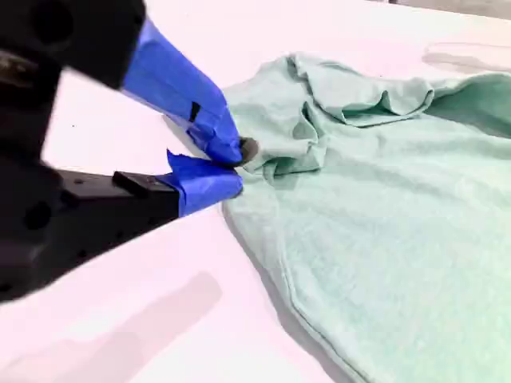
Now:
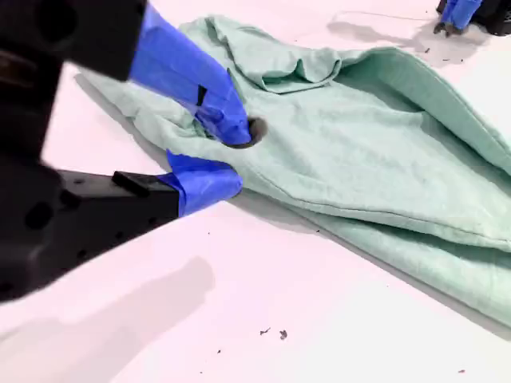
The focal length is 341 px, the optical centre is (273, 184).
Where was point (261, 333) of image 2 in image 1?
out of view
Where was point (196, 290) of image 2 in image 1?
[277, 364]
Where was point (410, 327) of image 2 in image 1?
out of view
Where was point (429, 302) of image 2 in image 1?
out of view
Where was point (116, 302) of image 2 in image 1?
[189, 368]
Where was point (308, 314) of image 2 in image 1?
out of view
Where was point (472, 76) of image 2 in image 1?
out of view
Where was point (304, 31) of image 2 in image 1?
[395, 66]
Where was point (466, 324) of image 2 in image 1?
out of view
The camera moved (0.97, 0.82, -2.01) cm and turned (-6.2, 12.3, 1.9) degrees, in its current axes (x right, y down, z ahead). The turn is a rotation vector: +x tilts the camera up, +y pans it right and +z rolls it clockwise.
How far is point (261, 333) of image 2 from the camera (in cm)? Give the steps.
Match in image 1: out of view, so can't triangulate
Depth ~ 14.9 cm
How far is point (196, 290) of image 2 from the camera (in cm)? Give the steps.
Match in image 1: (277, 364)
Lens distortion: too large to triangulate
Depth ~ 15.9 cm
